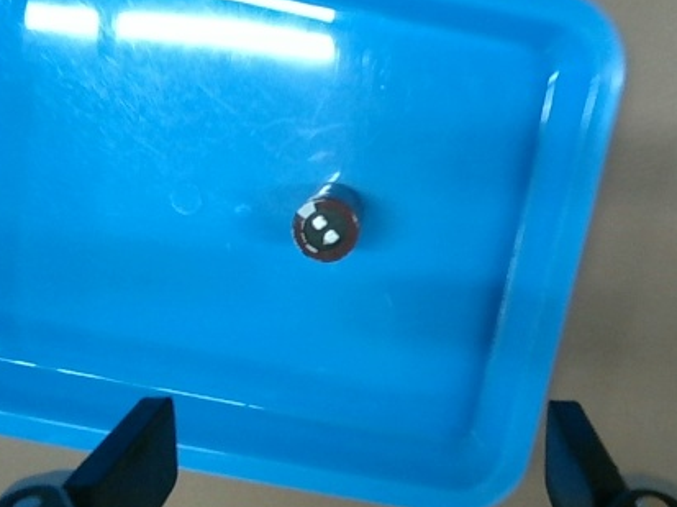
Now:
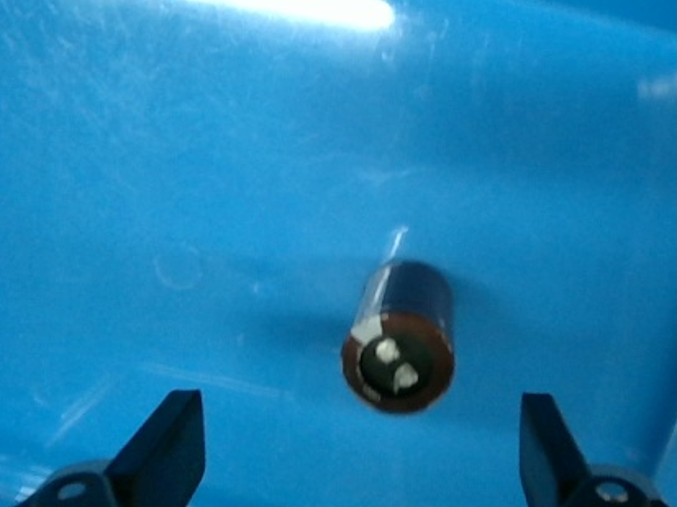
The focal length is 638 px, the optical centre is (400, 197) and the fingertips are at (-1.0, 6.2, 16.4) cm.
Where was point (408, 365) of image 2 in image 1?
[332, 230]
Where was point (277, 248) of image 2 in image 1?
[250, 181]
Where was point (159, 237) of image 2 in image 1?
[173, 180]
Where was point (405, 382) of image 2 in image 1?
[330, 240]
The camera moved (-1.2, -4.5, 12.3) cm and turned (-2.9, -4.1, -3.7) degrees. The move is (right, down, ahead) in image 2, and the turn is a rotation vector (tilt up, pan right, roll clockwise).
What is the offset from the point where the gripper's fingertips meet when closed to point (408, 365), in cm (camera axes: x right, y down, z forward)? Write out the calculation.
Same point in image 1: (332, 230)
Lens distortion: small
Without the rotation = (332, 230) rotated by (2.9, 4.1, 3.7) degrees = (377, 195)
Parallax in y = 195 − 365 = -170 px
Pixels from centre = 195 − 197 = -2 px
Depth = (focal length × move down − pixels from centre × move ahead) ÷ parallax = (638 × (-4.5) − (-2) × 12.3) ÷ (-170) = (-2871 − (-24.6)) ÷ (-170) = -2846.4 ÷ (-170) = 16.7 cm
Right of the camera = (x − centre x) × depth ÷ focal length = (408 − 400) × 16.7 ÷ 638 = 0.2 cm
Down from the camera = (y − centre y) × depth ÷ focal length = (365 − 197) × 16.7 ÷ 638 = 4.4 cm
Offset = (right, down, depth) − fingertips = (0.2, 4.4, 16.7) − (-1.0, 6.2, 16.4) = (1.2, -1.8, 0.3) cm
Between the fingers? maybe
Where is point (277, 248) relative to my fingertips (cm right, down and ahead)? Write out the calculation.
Same point in image 1: (250, 181)
Lens distortion: small
Without the rotation = (250, 181) rotated by (2.9, 4.1, 3.7) degrees = (299, 141)
Parallax in y = 141 − 248 = -107 px
Pixels from centre = 141 − 197 = -56 px
Depth = (focal length × move down − pixels from centre × move ahead) ÷ parallax = (638 × (-4.5) − (-56) × 12.3) ÷ (-107) = (-2871 − (-688.8)) ÷ (-107) = -2182.2 ÷ (-107) = 20.4 cm
Right of the camera = (x − centre x) × depth ÷ focal length = (277 − 400) × 20.4 ÷ 638 = -3.9 cm
Down from the camera = (y − centre y) × depth ÷ focal length = (248 − 197) × 20.4 ÷ 638 = 1.6 cm
Offset = (right, down, depth) − fingertips = (-3.9, 1.6, 20.4) − (-1.0, 6.2, 16.4) = (-2.9, -4.6, 4.0) cm
Between the fingers? no
